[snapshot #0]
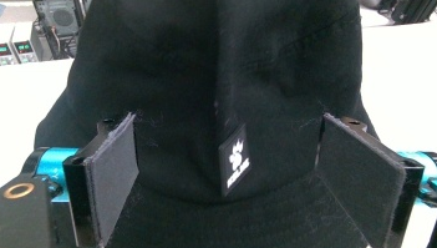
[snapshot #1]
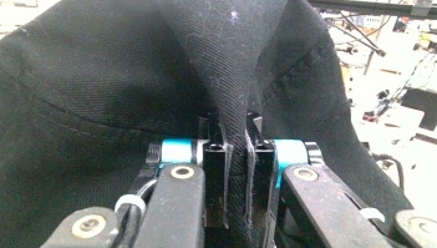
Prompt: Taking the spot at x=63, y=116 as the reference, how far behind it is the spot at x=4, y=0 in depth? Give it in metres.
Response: Subtracting the depth of the spot at x=63, y=116 from that of the spot at x=4, y=0 gives 1.250 meters.

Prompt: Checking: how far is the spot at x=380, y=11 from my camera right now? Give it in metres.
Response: The camera is separated from the spot at x=380, y=11 by 1.102 meters.

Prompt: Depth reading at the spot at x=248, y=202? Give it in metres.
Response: The spot at x=248, y=202 appears at a camera distance of 0.092 meters.

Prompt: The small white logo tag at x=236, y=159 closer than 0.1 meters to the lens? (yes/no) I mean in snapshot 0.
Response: No.

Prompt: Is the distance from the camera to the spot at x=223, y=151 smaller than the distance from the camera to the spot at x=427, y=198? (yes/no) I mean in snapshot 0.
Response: No.

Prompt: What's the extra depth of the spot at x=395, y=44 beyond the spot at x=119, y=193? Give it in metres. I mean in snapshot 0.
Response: Taking the spot at x=119, y=193 as the reference, the spot at x=395, y=44 is farther away by 0.400 meters.

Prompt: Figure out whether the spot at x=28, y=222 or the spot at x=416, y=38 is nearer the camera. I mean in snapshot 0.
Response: Of the spot at x=416, y=38 and the spot at x=28, y=222, the one in front from the camera's view is the spot at x=28, y=222.

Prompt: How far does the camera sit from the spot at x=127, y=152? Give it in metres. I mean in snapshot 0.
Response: Along the camera's viewing axis, the spot at x=127, y=152 is 0.093 meters out.

